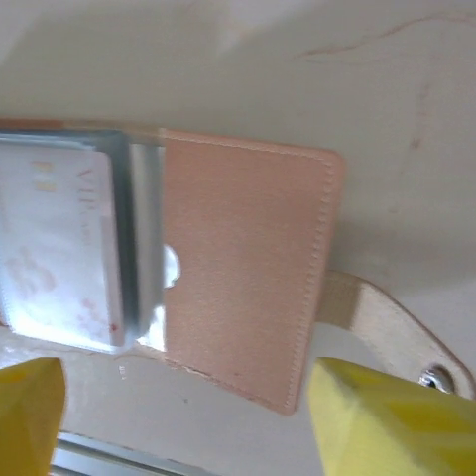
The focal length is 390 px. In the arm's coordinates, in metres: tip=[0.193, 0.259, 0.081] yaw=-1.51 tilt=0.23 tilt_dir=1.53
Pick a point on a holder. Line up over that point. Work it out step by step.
Holder: pixel (244, 268)
Spot straight below the gripper: (221, 269)
Error right in the image ≈ 0.008 m
Error up in the image ≈ 0.003 m
Image right, in the arm's axes = (cos(yaw), sin(yaw)) = (cos(-1.51), sin(-1.51)) = (0.061, -0.998)
Image up, in the arm's axes = (-sin(yaw), cos(yaw)) = (0.998, 0.061)
Move = error right × image right + error up × image up = 0.008 × (0.061, -0.998) + 0.003 × (0.998, 0.061) = (0.003, -0.008) m
New position = tip + move = (0.193, 0.259) + (0.003, -0.008) = (0.196, 0.251) m
Length of the move = √(0.003² + (-0.008)²) = 0.009 m
Lined up before moving (within 0.02 m)? 0.009 < 0.02, so yes
